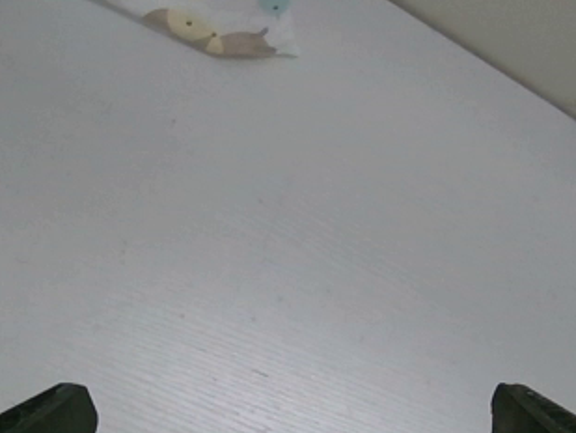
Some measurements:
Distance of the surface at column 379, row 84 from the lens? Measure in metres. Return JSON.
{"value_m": 0.481}

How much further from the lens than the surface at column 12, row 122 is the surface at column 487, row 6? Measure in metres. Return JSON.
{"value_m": 0.112}

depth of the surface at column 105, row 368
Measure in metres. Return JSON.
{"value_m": 0.356}

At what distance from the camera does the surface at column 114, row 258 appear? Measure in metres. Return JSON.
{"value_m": 0.376}

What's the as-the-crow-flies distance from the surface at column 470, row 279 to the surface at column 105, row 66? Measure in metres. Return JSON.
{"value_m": 0.251}

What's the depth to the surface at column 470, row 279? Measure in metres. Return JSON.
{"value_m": 0.462}

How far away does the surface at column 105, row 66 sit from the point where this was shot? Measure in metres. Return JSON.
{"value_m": 0.410}

